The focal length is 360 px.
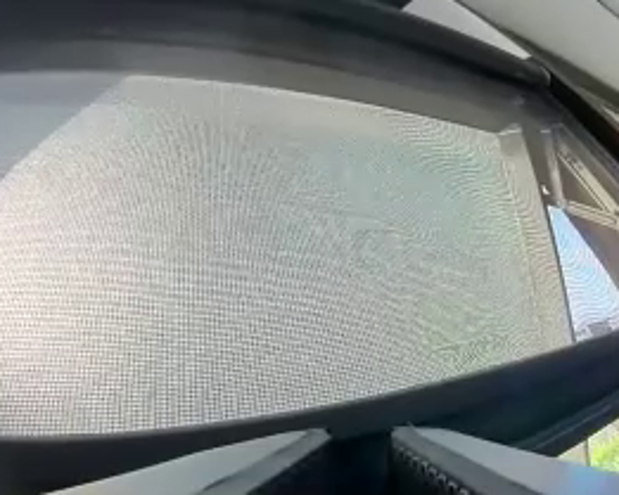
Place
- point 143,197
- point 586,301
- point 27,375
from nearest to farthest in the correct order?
point 27,375
point 143,197
point 586,301

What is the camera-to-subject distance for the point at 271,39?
0.399 m

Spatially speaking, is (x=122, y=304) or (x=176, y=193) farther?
(x=176, y=193)

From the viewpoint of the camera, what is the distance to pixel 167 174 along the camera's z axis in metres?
0.388

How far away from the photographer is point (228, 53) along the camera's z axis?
405 mm

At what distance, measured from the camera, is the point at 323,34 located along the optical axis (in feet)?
1.333

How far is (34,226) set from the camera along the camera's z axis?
32.8 centimetres

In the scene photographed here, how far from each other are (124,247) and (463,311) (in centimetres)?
41.8

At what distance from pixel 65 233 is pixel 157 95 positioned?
19.4 cm

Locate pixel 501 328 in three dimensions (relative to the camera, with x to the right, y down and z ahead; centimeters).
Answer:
(27.4, 11.7, 46.4)

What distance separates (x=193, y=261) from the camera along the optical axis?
0.370m

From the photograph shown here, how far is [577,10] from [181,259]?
66.32 inches

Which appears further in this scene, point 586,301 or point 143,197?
point 586,301

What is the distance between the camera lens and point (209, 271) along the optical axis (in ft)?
1.222

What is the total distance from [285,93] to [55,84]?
11.39 inches

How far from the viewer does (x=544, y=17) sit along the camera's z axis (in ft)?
3.577

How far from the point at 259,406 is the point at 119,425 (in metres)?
0.136

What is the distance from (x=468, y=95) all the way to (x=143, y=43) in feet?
1.505

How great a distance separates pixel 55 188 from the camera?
0.345m

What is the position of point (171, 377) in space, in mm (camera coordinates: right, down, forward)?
(-135, 125, 330)

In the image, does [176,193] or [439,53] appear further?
[439,53]

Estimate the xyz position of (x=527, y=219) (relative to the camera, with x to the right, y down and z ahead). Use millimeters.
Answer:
(351, -48, 516)

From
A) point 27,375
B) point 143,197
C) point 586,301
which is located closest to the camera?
point 27,375
